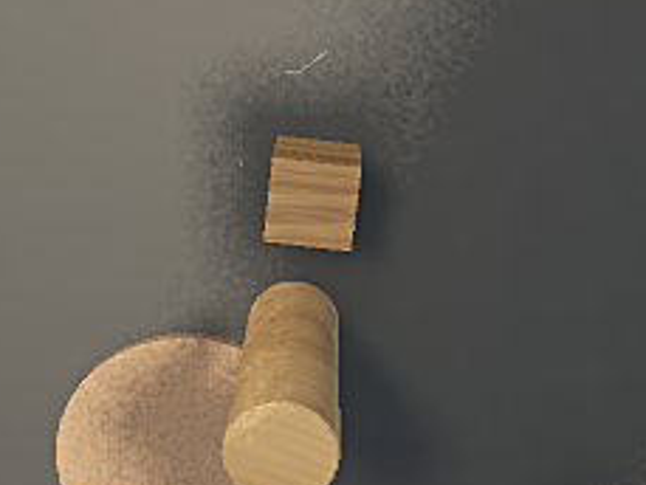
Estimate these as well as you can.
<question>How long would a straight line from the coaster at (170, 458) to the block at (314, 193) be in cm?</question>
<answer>12.4</answer>
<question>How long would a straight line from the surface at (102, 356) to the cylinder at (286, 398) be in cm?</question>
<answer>11.2</answer>
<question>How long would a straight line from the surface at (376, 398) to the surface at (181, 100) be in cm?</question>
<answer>12.9</answer>
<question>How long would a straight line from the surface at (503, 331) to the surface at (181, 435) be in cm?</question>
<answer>12.2</answer>
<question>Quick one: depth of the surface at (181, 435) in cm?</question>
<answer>35.9</answer>
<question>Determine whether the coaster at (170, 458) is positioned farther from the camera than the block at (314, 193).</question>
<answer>yes</answer>
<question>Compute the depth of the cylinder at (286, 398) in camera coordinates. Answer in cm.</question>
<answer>26.5</answer>
